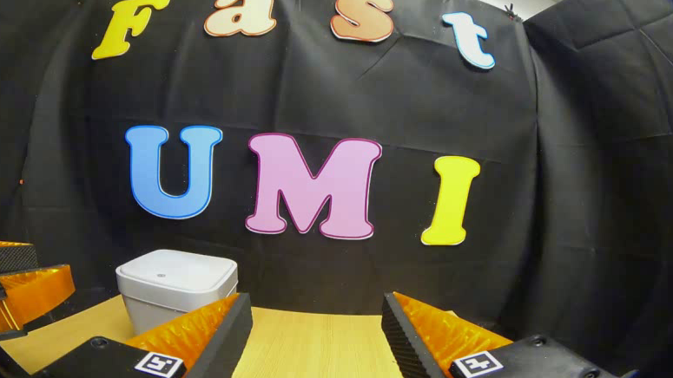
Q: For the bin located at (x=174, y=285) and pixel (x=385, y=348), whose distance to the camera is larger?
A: pixel (x=385, y=348)
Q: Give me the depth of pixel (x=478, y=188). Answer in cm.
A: approx. 79.1 centimeters
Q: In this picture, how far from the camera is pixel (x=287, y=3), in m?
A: approx. 0.679 meters
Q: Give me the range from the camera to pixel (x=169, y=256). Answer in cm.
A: approx. 48.9 centimeters
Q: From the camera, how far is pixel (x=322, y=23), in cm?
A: approx. 70.6 centimeters
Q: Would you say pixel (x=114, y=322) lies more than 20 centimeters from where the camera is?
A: yes
